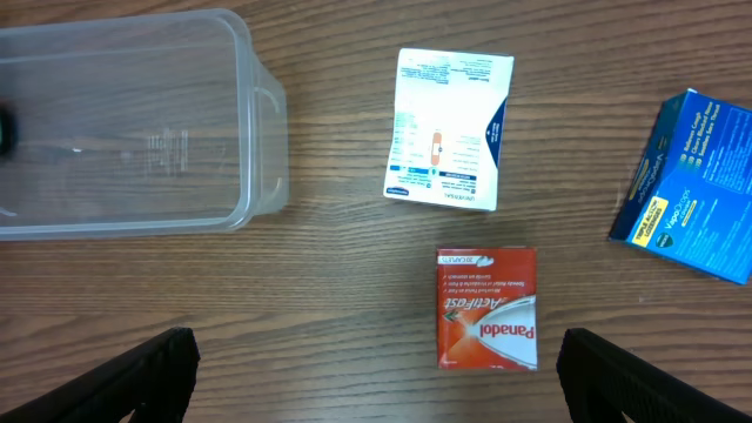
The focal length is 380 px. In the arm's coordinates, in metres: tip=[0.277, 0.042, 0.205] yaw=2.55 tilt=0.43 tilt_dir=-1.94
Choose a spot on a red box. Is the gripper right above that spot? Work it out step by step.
Red box: pixel (487, 275)
Spot straight below the gripper: (400, 250)
Error right in the image ≈ 0.063 m
Error up in the image ≈ -0.013 m
Image right, in the arm's axes = (cos(yaw), sin(yaw)) = (cos(2.55), sin(2.55)) = (-0.830, 0.558)
Image up, in the arm's axes = (-sin(yaw), cos(yaw)) = (-0.558, -0.830)
Move = error right * image right + error up * image up = 0.063 * (-0.830, 0.558) + (-0.013) * (-0.558, -0.830) = (-0.045, 0.046) m
Target = tip + move = (0.277, 0.042) + (-0.045, 0.046) = (0.232, 0.088) m
Length of the move = sqrt((-0.045)^2 + 0.046^2) = 0.064 m
Lined up (within 0.02 m)? 0.064 >= 0.02, so no
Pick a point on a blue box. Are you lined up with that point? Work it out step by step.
Blue box: pixel (685, 216)
Spot straight below the gripper: (400, 250)
Error right in the image ≈ 0.194 m
Error up in the image ≈ 0.030 m
Image right, in the arm's axes = (cos(yaw), sin(yaw)) = (cos(2.55), sin(2.55)) = (-0.830, 0.558)
Image up, in the arm's axes = (-sin(yaw), cos(yaw)) = (-0.558, -0.830)
Move = error right * image right + error up * image up = 0.194 * (-0.830, 0.558) + 0.030 * (-0.558, -0.830) = (-0.178, 0.083) m
Target = tip + move = (0.277, 0.042) + (-0.178, 0.083) = (0.099, 0.125) m
Length of the move = sqrt((-0.178)^2 + 0.083^2) = 0.196 m
Lined up (within 0.02 m)? 0.196 >= 0.02, so no
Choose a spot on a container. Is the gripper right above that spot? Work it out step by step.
Container: pixel (142, 98)
Spot straight below the gripper: (400, 250)
Error right in the image ≈ -0.230 m
Error up in the image ≈ 0.131 m
Image right, in the arm's axes = (cos(yaw), sin(yaw)) = (cos(2.55), sin(2.55)) = (-0.830, 0.558)
Image up, in the arm's axes = (-sin(yaw), cos(yaw)) = (-0.558, -0.830)
Move = error right * image right + error up * image up = -0.230 * (-0.830, 0.558) + 0.131 * (-0.558, -0.830) = (0.118, -0.237) m
Target = tip + move = (0.277, 0.042) + (0.118, -0.237) = (0.395, -0.195) m
Length of the move = sqrt(0.118^2 + (-0.237)^2) = 0.265 m
Lined up (within 0.02 m)? 0.265 >= 0.02, so no
